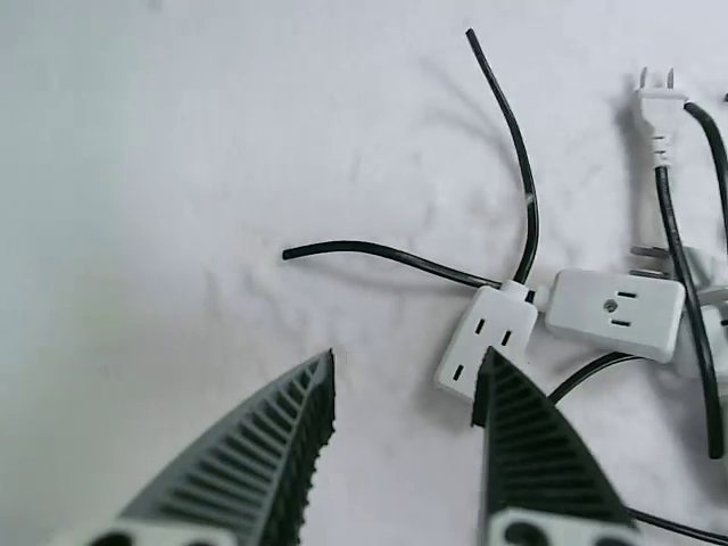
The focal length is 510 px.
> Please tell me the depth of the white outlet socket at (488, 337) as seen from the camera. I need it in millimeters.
Looks like 222 millimeters.
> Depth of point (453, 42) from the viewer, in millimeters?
Estimated at 274 millimeters.
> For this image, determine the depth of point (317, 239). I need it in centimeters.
It's about 26.3 centimeters away.
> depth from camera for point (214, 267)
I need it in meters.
About 0.269 meters.
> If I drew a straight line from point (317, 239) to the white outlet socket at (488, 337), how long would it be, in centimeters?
Just about 9.8 centimeters.
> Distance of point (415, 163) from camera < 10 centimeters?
No
